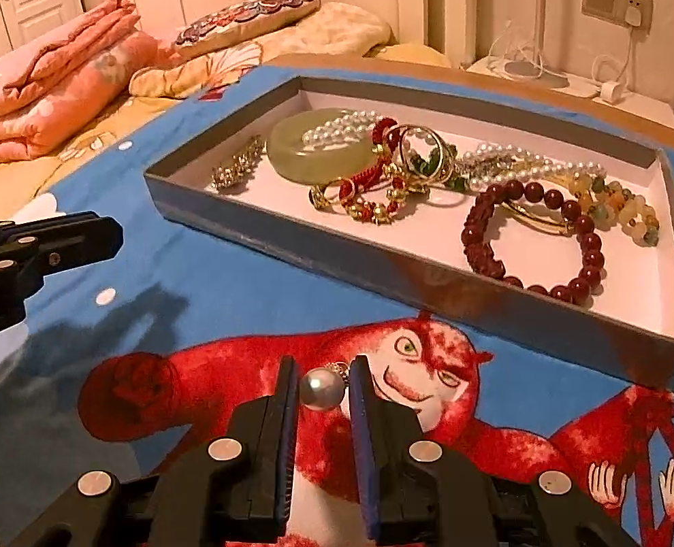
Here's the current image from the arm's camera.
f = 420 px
The 3D distance between the surface at (242, 47) and the surface at (641, 318) comes to 912 millimetres.
The photo places the surface at (641, 318) at a depth of 159 millimetres.
The surface at (331, 299) is at a depth of 189 millimetres.
The estimated distance from the surface at (209, 396) to the surface at (331, 299) is 69 millimetres.
From the lens, the surface at (242, 47) is about 819 millimetres away.
The surface at (209, 396) and the surface at (312, 305) differ in depth, and the closer of them is the surface at (209, 396).
